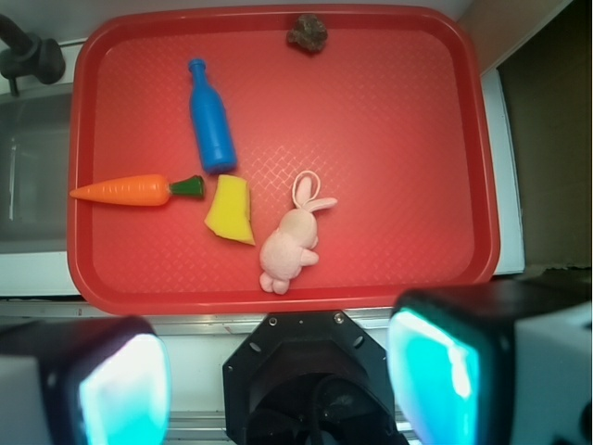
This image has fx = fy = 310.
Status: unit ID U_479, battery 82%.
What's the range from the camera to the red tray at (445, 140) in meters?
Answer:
0.31 m.
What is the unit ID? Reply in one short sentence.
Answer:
The unit ID is U_479.
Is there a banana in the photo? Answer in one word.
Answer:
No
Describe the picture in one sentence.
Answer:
A toy carrot, a blue bottle, a yellow piece, a pink plush rabbit and a small dark rock-like lump lie spread out, with gripper parts at the bottom edge.
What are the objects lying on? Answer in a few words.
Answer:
A red plastic tray
